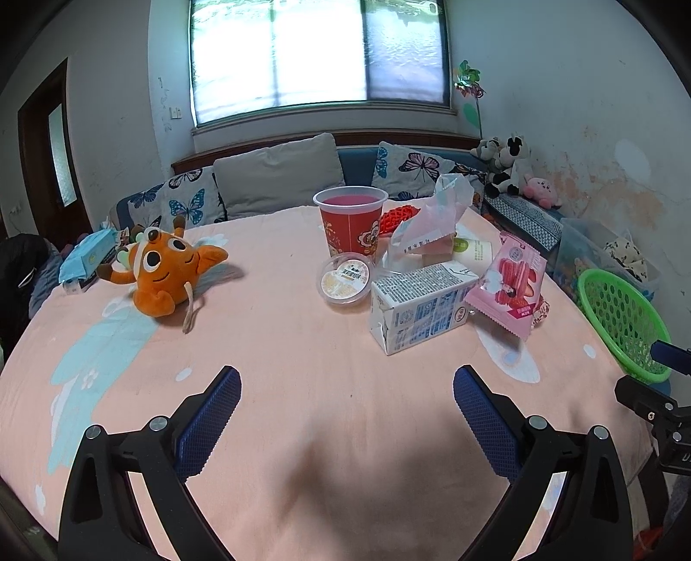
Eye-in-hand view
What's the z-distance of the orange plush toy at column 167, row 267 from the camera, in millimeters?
roughly 300 millimeters
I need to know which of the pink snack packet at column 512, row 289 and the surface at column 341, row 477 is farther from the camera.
the pink snack packet at column 512, row 289
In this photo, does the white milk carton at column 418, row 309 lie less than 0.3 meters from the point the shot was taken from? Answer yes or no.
yes
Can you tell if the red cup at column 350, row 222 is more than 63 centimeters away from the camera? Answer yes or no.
no
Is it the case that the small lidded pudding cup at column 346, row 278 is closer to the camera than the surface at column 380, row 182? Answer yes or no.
yes
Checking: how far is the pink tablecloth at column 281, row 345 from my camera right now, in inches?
roughly 10.8 inches
